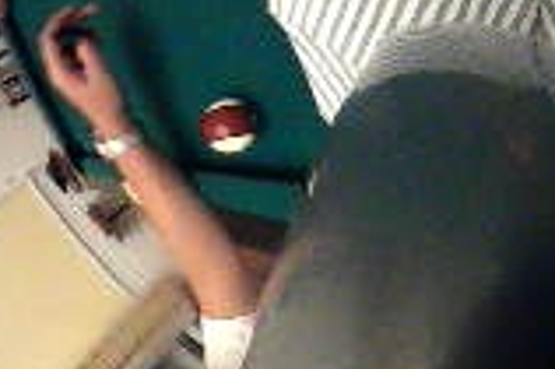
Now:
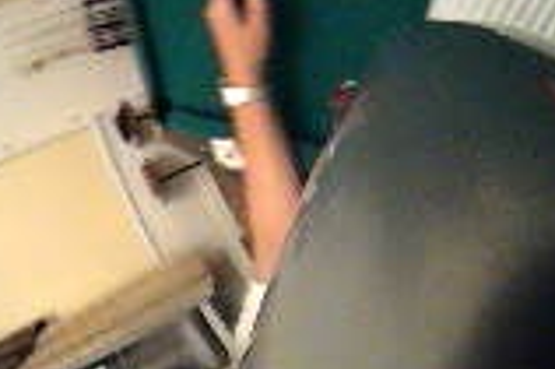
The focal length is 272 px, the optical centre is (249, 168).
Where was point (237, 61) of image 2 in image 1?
[95, 116]
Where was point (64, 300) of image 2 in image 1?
[55, 364]
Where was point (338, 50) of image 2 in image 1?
[199, 74]
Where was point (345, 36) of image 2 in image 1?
[200, 58]
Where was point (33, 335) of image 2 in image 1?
out of view
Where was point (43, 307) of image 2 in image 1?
out of view
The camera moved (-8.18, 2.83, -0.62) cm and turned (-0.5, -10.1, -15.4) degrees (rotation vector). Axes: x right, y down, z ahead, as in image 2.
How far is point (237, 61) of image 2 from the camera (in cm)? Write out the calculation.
In image 1: (95, 116)
Lens distortion: too large to triangulate
Depth ≈ 31.9 cm
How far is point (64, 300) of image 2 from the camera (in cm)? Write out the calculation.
In image 1: (55, 364)
Lens distortion: too large to triangulate
Depth ≈ 187.3 cm
